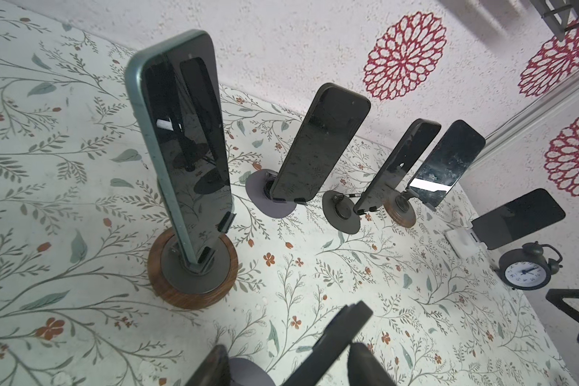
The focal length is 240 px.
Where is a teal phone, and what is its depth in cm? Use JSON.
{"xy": [170, 72], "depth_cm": 12.2}
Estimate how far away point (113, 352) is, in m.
0.206
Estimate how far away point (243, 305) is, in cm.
27.7
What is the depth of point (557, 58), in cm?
58.0
